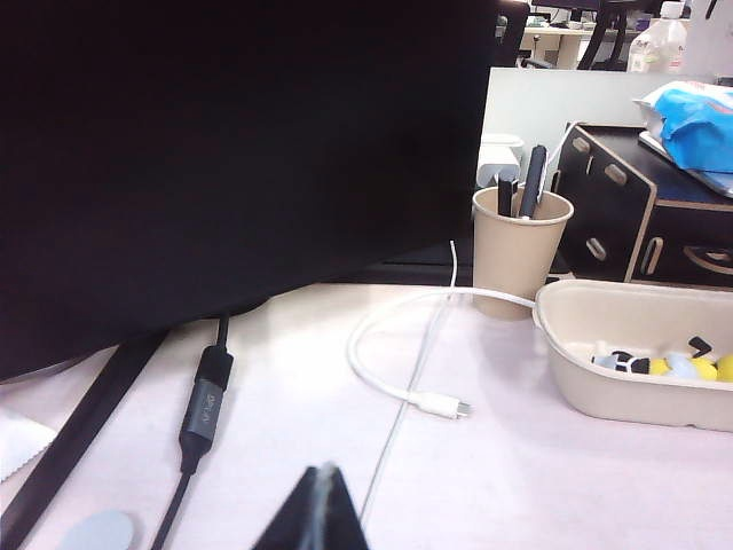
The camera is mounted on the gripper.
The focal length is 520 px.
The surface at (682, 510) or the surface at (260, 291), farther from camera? the surface at (260, 291)
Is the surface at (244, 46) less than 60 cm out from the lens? yes
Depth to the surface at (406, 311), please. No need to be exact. 43 cm
